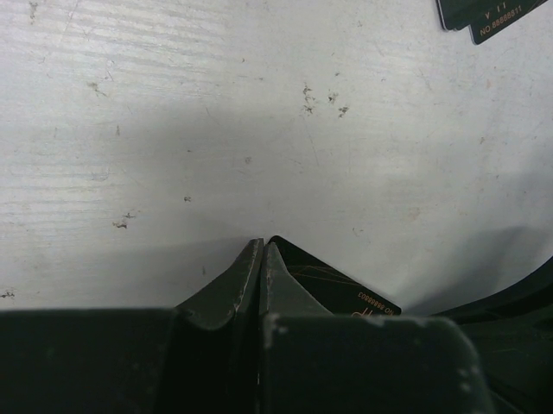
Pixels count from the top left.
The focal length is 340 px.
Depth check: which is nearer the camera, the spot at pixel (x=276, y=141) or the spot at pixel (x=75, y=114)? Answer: the spot at pixel (x=75, y=114)
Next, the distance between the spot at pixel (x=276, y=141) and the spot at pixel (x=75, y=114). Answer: That's roughly 7.4 centimeters.
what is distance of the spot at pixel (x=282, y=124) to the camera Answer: Maybe 13.9 centimeters.
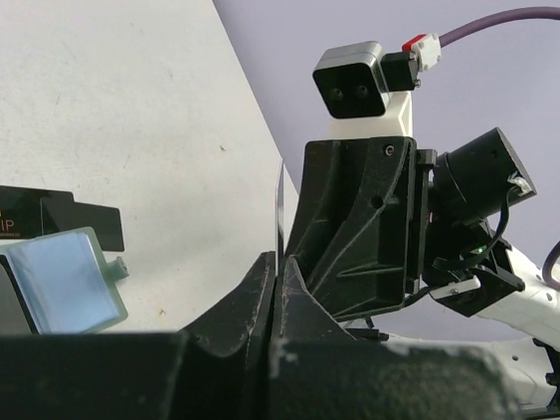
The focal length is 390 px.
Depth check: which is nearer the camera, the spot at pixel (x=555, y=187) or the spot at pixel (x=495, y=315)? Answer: the spot at pixel (x=495, y=315)
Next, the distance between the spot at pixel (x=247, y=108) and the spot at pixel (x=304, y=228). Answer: That's roughly 61.1 centimeters.
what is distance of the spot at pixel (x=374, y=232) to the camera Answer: Maybe 21.3 centimeters.
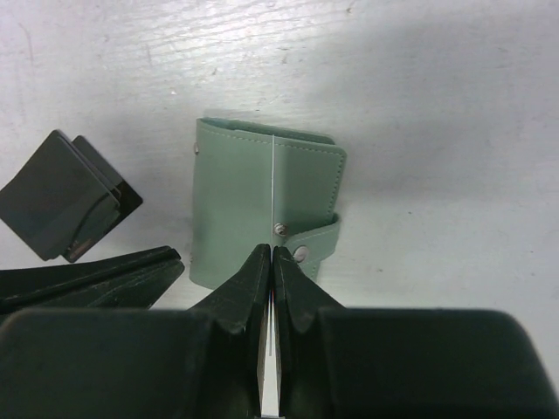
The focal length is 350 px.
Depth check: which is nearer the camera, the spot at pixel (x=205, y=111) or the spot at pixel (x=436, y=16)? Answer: the spot at pixel (x=436, y=16)
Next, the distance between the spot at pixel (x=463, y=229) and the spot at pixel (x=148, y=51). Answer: That's roughly 19.6 centimeters.
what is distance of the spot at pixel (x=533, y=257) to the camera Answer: Maybe 19.3 centimeters.
